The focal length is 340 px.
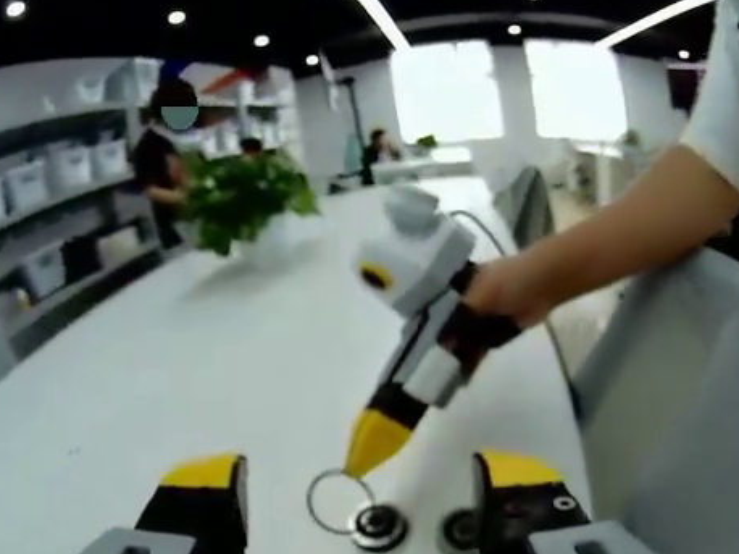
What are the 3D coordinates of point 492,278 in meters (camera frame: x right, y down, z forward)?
(0.086, 0.000, 0.230)

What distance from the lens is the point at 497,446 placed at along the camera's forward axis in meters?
0.27

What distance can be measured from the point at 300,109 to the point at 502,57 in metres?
3.23

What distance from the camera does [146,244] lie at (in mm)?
2096

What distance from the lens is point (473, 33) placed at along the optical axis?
13.390ft

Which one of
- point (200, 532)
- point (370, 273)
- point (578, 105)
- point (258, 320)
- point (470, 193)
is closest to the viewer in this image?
point (200, 532)

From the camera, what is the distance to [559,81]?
3972 millimetres

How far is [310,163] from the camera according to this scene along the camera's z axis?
16.956ft

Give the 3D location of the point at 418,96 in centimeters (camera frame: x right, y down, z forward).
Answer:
(77.0, -275.2, 469.2)

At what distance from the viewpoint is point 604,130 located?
3.98 meters

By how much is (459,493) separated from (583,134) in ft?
18.20

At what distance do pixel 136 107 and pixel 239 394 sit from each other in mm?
2507

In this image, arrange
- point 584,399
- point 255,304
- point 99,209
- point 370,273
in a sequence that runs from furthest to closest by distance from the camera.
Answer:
point 99,209
point 255,304
point 584,399
point 370,273

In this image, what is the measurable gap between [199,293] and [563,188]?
17.012 feet

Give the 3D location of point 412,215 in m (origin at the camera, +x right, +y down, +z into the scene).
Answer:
(0.028, -0.040, 0.221)

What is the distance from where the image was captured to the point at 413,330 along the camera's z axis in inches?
9.95

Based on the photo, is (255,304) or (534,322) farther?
(255,304)

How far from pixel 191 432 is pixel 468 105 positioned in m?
5.31

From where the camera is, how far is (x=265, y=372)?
16.98 inches

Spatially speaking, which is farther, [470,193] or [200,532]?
[470,193]

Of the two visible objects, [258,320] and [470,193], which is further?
[470,193]

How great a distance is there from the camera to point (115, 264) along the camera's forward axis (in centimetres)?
184.7

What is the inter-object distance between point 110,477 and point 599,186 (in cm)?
479.3
